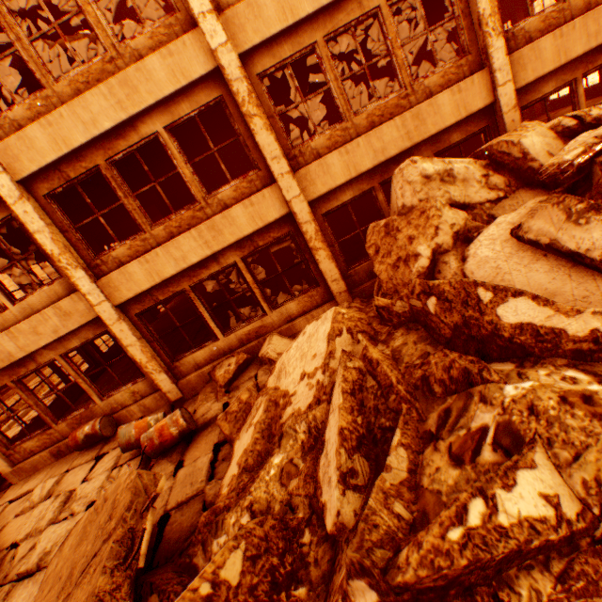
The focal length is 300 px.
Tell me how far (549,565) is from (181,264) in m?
7.00

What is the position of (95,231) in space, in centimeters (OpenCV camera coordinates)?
(-1059, -356, 1552)

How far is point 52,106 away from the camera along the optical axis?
578 cm

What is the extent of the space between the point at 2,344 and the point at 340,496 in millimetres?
8418

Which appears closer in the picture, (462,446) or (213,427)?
(462,446)

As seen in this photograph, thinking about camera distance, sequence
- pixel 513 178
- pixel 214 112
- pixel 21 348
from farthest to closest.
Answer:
pixel 214 112 > pixel 21 348 > pixel 513 178

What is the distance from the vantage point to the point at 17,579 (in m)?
4.82

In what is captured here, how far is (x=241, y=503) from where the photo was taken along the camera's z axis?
3.49 meters

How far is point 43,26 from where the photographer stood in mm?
10805

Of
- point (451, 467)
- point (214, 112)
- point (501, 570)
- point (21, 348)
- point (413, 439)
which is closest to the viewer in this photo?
point (501, 570)

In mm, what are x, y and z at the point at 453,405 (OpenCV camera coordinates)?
(1476, 1013, 2906)

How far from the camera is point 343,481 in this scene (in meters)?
2.85

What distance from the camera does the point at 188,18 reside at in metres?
5.60

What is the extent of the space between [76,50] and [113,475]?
35.3ft

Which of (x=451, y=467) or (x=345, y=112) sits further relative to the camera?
(x=345, y=112)

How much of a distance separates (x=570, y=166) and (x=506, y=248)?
1.47m

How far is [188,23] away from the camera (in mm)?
5625

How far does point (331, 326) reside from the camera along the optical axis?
14.7 ft

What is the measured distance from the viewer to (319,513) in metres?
3.08

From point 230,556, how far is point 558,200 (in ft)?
16.8

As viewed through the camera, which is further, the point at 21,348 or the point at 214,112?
the point at 214,112

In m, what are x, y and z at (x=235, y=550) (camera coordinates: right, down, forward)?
(-0.55, 2.11, 2.54)

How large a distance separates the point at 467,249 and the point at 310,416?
11.1ft
